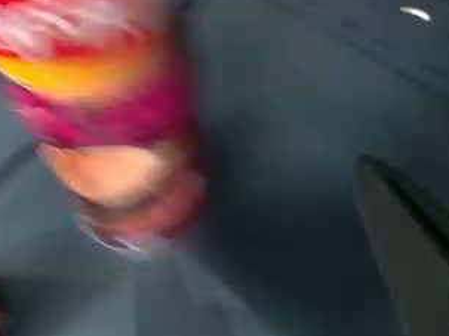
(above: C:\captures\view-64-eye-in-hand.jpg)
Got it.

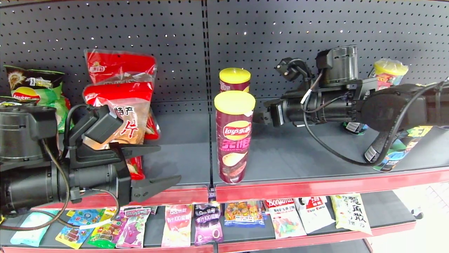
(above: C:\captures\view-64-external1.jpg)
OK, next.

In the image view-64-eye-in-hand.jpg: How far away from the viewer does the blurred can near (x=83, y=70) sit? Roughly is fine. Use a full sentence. The distance from the camera to the blurred can near (x=83, y=70) comes out to 5 inches.
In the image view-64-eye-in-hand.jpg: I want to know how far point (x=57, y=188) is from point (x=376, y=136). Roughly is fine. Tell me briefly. The distance separating point (x=57, y=188) and point (x=376, y=136) is roughly 7 inches.
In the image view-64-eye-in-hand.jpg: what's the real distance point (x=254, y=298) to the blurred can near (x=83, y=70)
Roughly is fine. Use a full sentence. Taking depth into account, point (x=254, y=298) and the blurred can near (x=83, y=70) are 6 inches apart.
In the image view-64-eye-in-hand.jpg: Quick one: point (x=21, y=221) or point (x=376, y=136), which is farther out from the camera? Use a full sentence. Between point (x=376, y=136) and point (x=21, y=221), the object deeper in the scene is point (x=376, y=136).
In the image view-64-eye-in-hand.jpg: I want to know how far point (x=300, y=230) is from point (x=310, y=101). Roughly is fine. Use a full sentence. Point (x=310, y=101) lies at a distance from point (x=300, y=230) of about 3 inches.
